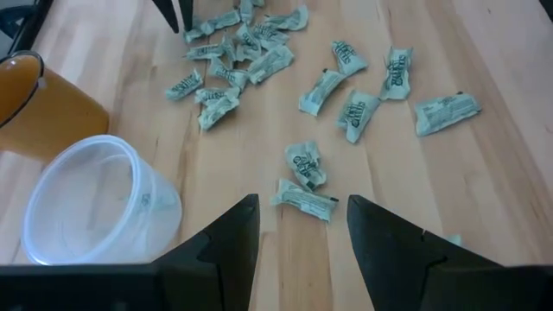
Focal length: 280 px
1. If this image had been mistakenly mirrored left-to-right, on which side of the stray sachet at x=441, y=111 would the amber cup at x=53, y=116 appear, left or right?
Right
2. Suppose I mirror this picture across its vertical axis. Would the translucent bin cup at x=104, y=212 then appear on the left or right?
Right
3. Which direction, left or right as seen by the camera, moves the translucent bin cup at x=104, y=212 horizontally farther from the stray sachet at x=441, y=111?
Left
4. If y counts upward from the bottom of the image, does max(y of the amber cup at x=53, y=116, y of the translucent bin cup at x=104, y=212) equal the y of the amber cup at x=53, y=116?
Yes
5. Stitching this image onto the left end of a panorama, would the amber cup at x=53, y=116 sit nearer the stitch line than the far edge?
No
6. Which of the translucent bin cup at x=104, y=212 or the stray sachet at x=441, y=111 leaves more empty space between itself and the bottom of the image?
The stray sachet
